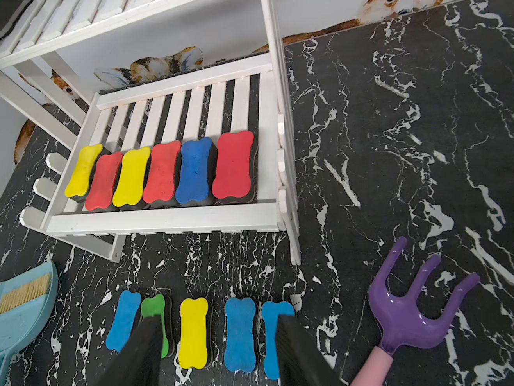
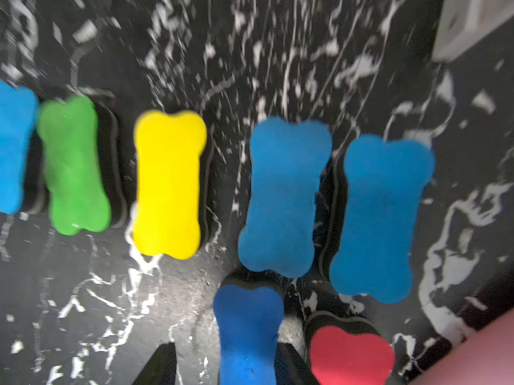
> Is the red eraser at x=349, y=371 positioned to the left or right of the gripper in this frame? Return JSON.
{"answer": "right"}
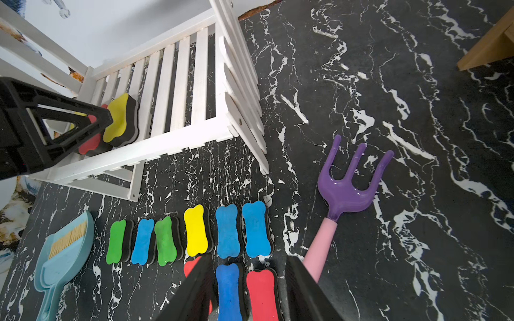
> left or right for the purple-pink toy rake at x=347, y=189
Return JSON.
{"answer": "right"}
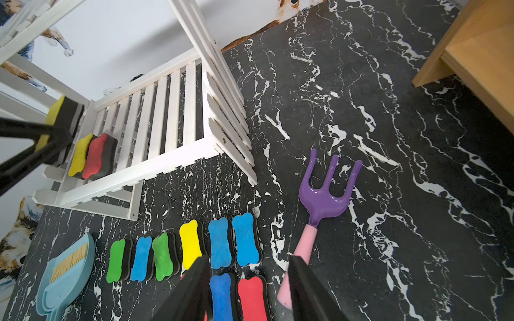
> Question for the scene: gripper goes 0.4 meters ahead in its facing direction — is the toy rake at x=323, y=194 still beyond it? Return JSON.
{"answer": false}
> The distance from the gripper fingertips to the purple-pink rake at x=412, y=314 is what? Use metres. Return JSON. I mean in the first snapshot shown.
{"answer_m": 0.27}
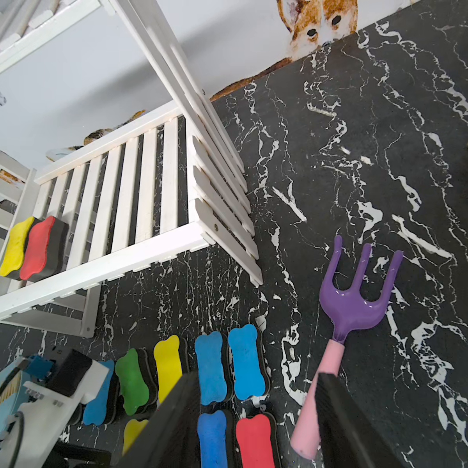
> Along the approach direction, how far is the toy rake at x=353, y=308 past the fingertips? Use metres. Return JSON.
{"answer_m": 0.16}
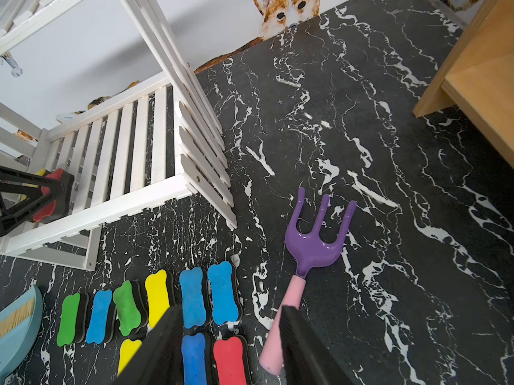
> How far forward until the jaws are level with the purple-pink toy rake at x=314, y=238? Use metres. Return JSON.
{"answer_m": 0.17}
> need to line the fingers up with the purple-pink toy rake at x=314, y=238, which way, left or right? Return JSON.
{"answer": "right"}
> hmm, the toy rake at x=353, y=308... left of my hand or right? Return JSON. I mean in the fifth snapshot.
{"answer": "right"}
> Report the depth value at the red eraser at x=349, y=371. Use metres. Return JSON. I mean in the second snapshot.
{"answer_m": 0.12}
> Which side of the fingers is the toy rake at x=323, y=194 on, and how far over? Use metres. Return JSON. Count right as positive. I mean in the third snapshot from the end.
{"right_m": 0.11}
